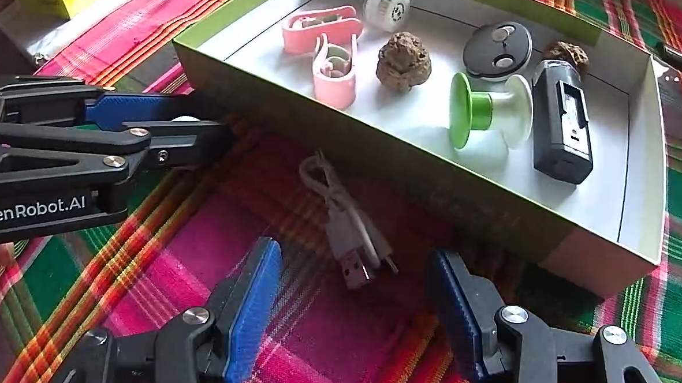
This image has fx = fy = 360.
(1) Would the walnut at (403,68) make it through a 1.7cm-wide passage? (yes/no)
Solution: no
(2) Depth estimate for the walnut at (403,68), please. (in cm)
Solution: 16.3
